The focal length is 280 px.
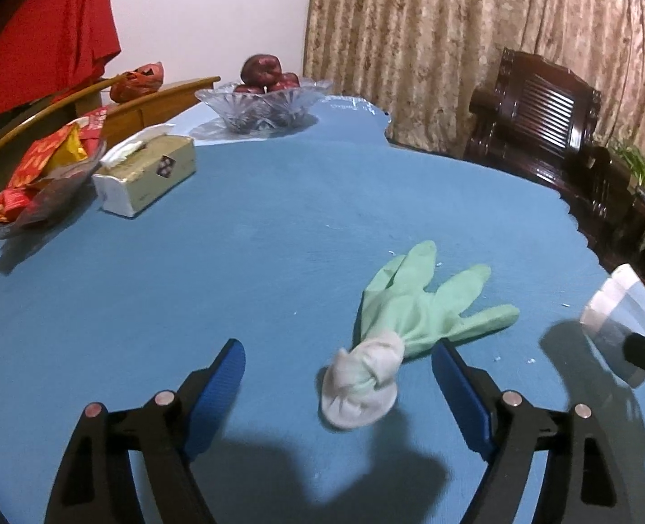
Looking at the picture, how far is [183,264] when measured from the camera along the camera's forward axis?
207 millimetres

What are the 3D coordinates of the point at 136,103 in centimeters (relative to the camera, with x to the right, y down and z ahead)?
(-73.5, -62.1, 77.0)

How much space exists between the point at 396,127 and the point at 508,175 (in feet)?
6.049

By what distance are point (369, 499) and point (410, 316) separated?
100mm

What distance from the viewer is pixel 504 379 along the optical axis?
0.136m

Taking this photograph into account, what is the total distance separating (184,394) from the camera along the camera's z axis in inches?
2.91

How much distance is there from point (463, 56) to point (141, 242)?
82.82 inches

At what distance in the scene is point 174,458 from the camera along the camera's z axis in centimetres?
4.7

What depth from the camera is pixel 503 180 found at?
1.092ft

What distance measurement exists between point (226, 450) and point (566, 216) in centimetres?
48.8

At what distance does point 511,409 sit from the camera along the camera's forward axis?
5.8cm

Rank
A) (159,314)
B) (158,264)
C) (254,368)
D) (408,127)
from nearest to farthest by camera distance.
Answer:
(254,368) → (159,314) → (158,264) → (408,127)

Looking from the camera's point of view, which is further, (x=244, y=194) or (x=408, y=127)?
(x=408, y=127)

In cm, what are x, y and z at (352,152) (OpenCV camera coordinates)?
(4.0, -15.4, 36.8)

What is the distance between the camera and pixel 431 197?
0.954 ft

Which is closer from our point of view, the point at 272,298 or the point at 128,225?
the point at 272,298

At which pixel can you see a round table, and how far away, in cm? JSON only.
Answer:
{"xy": [255, 246], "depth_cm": 22.3}

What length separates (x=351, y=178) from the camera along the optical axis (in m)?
0.313
